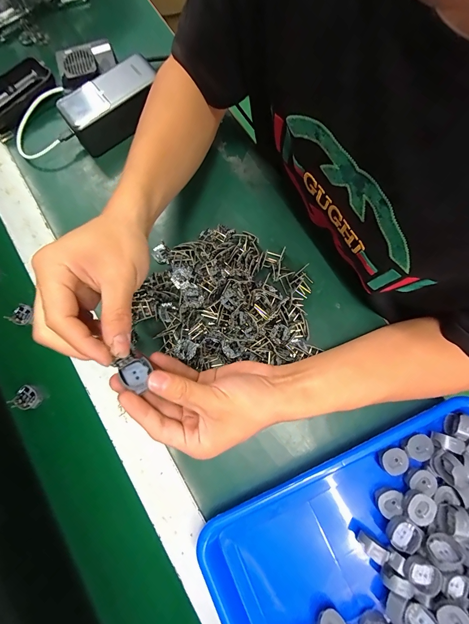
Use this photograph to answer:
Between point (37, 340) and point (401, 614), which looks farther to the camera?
point (401, 614)

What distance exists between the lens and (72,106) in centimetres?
37.2

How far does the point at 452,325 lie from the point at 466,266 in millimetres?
94

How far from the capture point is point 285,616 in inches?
11.67

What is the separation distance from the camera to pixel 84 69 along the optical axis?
1.286 feet

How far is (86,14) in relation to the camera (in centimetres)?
47.5

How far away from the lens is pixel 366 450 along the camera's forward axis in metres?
0.30

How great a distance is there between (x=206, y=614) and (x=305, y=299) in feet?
1.12

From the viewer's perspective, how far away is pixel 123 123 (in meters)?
0.39

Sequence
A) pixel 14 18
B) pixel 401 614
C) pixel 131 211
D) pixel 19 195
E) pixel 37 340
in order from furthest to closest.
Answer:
1. pixel 14 18
2. pixel 19 195
3. pixel 401 614
4. pixel 131 211
5. pixel 37 340

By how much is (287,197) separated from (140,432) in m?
0.35

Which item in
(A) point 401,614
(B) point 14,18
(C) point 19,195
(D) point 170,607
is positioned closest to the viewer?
(A) point 401,614

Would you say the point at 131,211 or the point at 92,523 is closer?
the point at 131,211

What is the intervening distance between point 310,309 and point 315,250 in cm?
7.7

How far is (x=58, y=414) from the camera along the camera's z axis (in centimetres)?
36.8

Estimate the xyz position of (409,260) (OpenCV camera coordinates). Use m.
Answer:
(0.141, -0.042, 0.239)

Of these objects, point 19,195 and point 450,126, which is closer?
point 450,126

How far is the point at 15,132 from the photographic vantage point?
0.42 metres

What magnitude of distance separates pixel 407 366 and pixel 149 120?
35.4 centimetres

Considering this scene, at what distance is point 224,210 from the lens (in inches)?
15.51

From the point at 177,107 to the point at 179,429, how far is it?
1.025 ft

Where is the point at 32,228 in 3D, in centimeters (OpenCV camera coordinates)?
(-26.3, -11.0, 38.6)

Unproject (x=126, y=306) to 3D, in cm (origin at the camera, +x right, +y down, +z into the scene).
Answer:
(-7.9, -0.4, 21.6)
